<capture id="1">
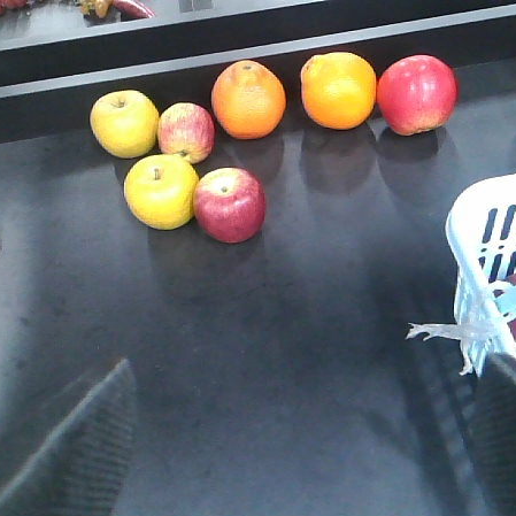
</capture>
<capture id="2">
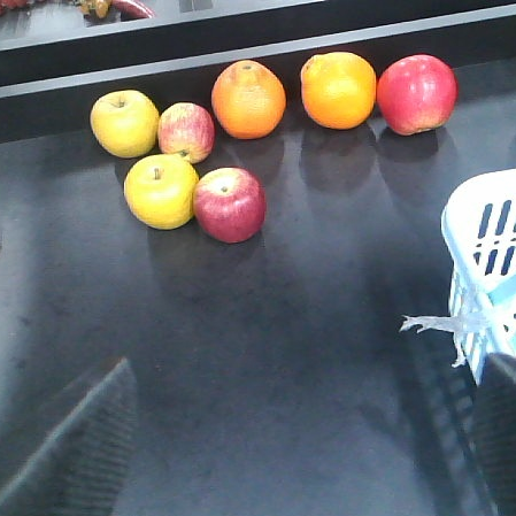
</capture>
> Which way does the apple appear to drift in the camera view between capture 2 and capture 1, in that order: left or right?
Right.
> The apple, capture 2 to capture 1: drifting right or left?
Right.
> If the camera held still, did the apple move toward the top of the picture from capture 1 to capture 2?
No.
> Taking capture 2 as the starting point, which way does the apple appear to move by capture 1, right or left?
Right.
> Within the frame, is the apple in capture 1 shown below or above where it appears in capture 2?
Above.
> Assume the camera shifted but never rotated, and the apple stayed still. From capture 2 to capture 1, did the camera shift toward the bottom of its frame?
Yes.
